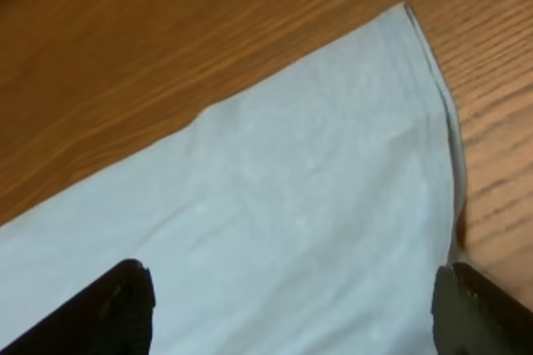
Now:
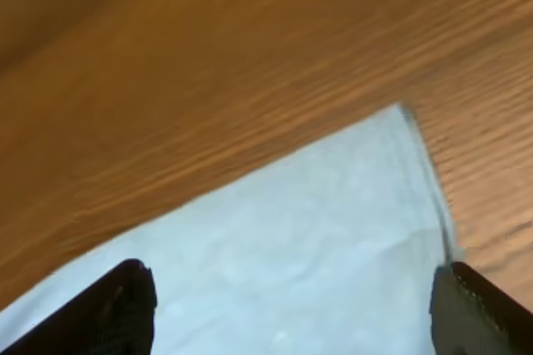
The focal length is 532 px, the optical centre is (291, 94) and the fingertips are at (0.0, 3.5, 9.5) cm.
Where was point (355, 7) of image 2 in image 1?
out of view
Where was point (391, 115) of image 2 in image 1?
[394, 17]
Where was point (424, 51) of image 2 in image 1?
out of view
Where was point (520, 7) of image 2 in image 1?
out of view
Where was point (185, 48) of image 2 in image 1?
out of view
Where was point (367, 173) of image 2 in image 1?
[373, 72]
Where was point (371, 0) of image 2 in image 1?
out of view
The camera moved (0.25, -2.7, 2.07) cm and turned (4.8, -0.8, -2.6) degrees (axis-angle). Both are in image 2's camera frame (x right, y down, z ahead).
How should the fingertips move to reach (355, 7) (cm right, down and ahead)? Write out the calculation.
In image 1: out of view, so can't triangulate
Estimated depth ≈ 29.2 cm
Right of the camera = (x - centre x) * depth / focal length = (355 - 291) * 29.2 / 532 = 3.5 cm
Down from the camera = (y - centre y) * depth / focal length = (7 - 94) * 29.2 / 532 = -4.8 cm
From the fingertips = (right, down, depth) - fingertips = (3.5, -4.8, 29.2) - (0.0, 3.5, 9.5) = (3.5, -8.3, 19.7) cm
Would closing now pinch that exact spot? no
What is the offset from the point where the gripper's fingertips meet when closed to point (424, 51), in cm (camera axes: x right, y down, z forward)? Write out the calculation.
In image 1: out of view, so can't triangulate
Estimated depth ≈ 26.4 cm
Right of the camera = (x - centre x) * depth / focal length = (424 - 291) * 26.4 / 532 = 6.6 cm
Down from the camera = (y - centre y) * depth / focal length = (51 - 94) * 26.4 / 532 = -2.1 cm
From the fingertips = (right, down, depth) - fingertips = (6.6, -2.1, 26.4) - (0.0, 3.5, 9.5) = (6.6, -5.6, 16.9) cm
Would closing now pinch that exact spot? no
